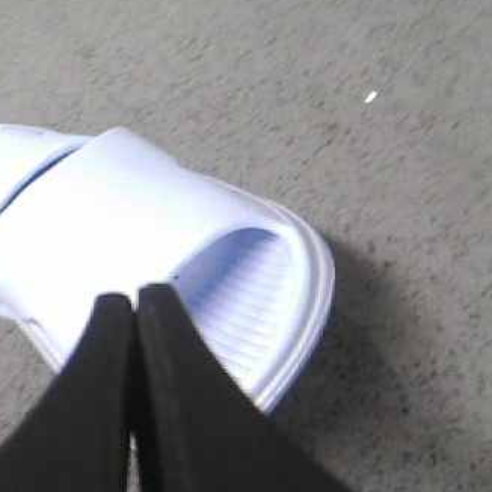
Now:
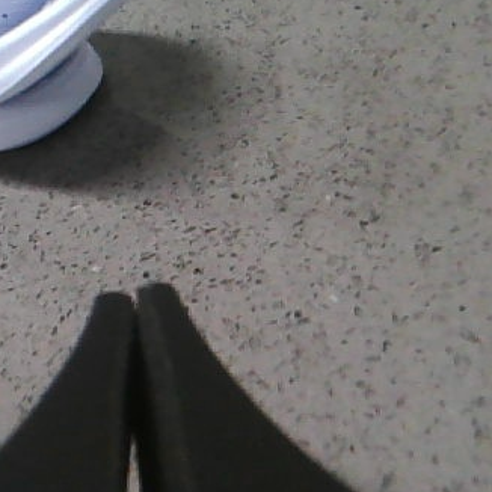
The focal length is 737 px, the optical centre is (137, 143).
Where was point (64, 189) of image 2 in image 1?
hidden
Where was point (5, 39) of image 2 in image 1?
hidden
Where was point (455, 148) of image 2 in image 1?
out of view
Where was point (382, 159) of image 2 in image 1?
out of view
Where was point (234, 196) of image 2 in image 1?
out of view
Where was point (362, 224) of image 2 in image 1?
out of view
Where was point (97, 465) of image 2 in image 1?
on the gripper
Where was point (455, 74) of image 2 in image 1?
out of view
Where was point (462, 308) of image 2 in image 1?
out of view
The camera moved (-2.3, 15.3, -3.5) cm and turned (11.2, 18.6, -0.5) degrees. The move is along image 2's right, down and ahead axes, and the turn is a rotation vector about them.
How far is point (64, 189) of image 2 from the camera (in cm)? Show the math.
Same point in image 1: hidden, so can't triangulate
Estimated depth ≈ 28.5 cm
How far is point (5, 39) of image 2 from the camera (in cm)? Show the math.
Same point in image 1: hidden, so can't triangulate
Estimated depth ≈ 24.6 cm
